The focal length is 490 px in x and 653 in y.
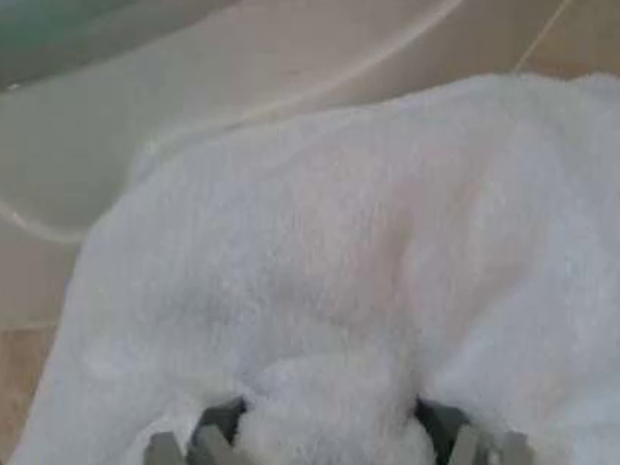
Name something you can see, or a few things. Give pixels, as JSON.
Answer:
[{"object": "white towel", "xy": [422, 283]}]

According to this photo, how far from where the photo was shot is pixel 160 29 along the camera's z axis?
0.264 metres

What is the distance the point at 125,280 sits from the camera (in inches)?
8.44

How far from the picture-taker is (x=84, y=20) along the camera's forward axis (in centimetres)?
25.5

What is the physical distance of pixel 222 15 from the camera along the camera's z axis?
269 mm

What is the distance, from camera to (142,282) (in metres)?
0.210

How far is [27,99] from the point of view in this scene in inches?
10.72
